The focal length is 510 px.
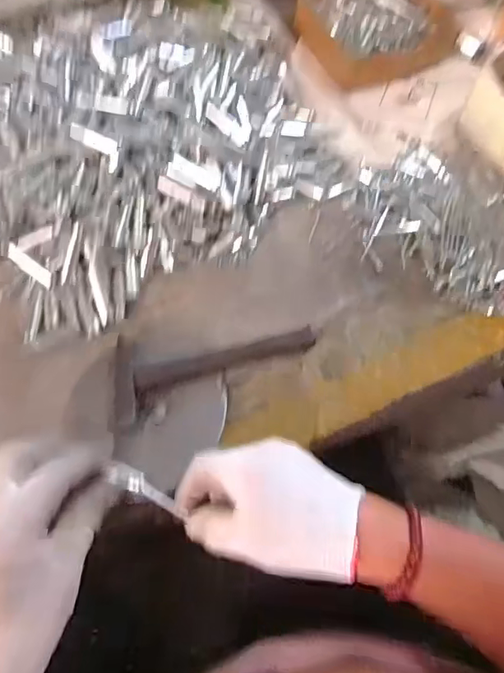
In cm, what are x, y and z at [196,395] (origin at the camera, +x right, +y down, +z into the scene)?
(-4.6, 4.5, 46.5)

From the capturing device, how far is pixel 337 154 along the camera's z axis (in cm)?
55.7

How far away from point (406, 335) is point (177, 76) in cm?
34.1

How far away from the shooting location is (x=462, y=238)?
1.673 ft

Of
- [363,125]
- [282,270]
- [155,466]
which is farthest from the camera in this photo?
[363,125]

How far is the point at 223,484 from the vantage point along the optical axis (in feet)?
1.268

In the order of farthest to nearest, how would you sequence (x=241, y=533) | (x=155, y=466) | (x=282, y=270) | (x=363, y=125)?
(x=363, y=125) > (x=282, y=270) > (x=155, y=466) > (x=241, y=533)

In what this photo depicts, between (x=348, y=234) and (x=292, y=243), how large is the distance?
0.198 feet

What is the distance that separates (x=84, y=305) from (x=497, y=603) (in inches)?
15.84

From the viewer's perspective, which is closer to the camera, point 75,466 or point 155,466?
point 75,466

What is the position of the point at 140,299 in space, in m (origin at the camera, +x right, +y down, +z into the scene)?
(-0.105, -0.040, 0.501)

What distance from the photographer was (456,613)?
404mm

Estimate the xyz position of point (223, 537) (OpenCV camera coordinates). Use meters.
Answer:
(-0.017, 0.127, 0.374)

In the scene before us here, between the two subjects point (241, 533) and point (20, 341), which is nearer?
point (241, 533)

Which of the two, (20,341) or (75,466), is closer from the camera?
(75,466)

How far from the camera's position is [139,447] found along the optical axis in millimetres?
441

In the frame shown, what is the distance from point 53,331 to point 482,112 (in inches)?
19.98

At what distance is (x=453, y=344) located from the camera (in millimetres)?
477

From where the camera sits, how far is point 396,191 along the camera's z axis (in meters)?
0.539

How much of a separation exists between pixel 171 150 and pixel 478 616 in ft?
1.482

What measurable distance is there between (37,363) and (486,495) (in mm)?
664

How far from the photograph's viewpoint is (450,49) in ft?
2.127

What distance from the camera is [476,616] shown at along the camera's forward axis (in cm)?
39.7
